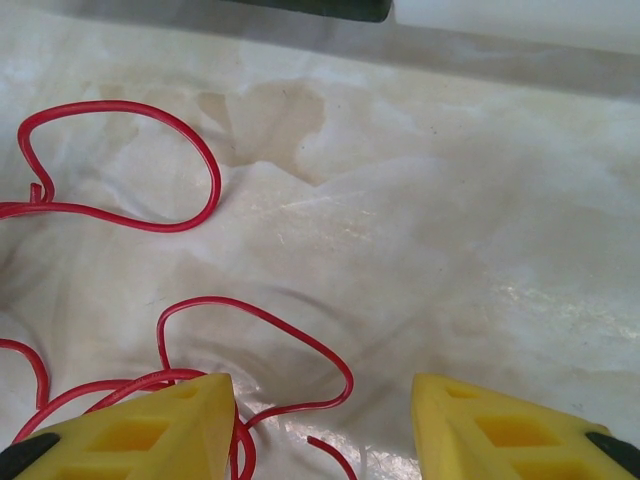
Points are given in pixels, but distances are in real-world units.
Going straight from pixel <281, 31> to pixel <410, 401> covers 10.9 cm.
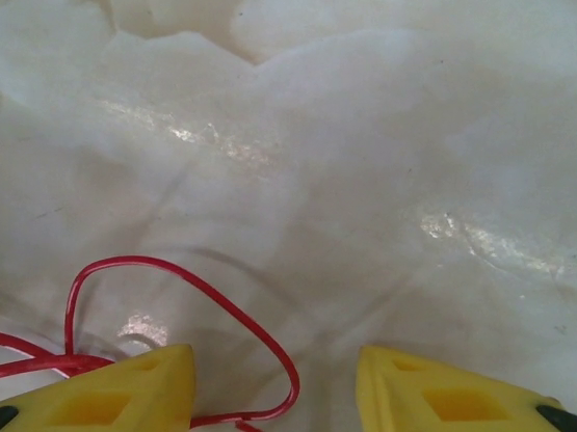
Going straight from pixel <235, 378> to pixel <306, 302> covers 2.6 cm.
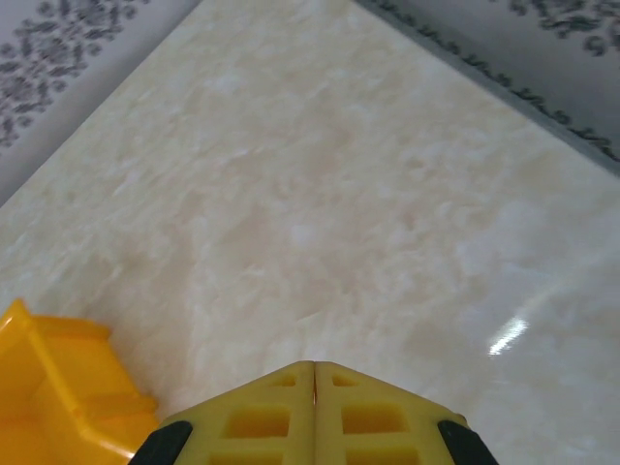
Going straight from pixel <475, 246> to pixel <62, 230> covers 43.4 cm.
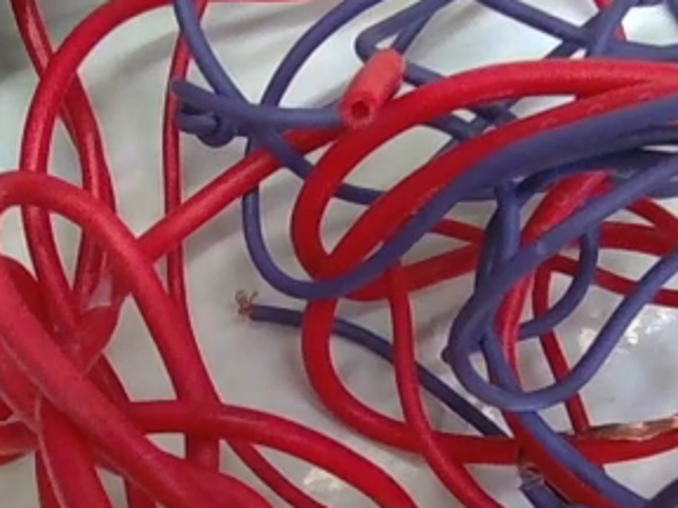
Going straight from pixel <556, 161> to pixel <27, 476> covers 6.2 cm.
